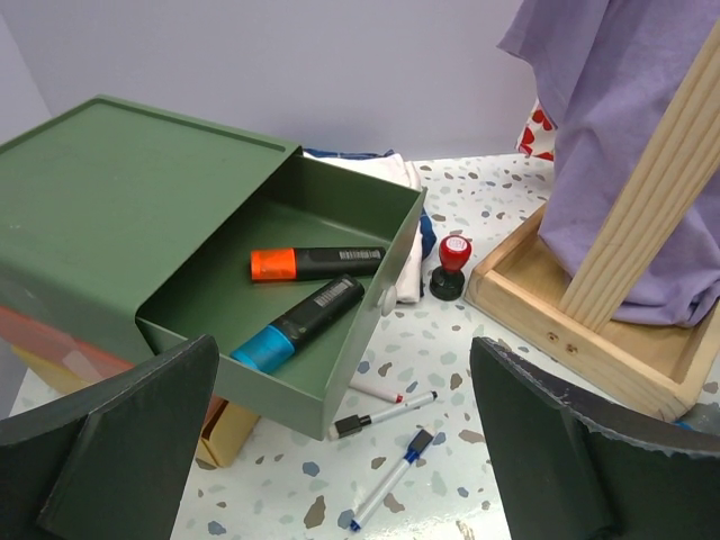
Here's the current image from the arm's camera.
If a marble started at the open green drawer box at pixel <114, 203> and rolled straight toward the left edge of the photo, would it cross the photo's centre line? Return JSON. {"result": "no"}
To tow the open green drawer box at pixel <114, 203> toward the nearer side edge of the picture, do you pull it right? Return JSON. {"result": "no"}
